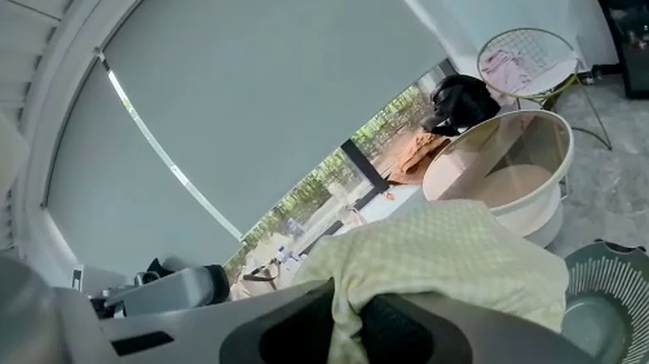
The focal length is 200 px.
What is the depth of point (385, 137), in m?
1.422
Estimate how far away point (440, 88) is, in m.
1.023
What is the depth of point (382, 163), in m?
1.363
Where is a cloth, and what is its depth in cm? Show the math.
Location: (411, 164)
Edge pixels: (399, 184), (432, 134)
Apparent size = sqrt((432 - 399)^2 + (184 - 134)^2) = 60 px
Physical size ≈ 33.9 cm
Distance from the camera = focal length * physical size / apparent size = 200 * 33.9 / 60 = 113.0 cm
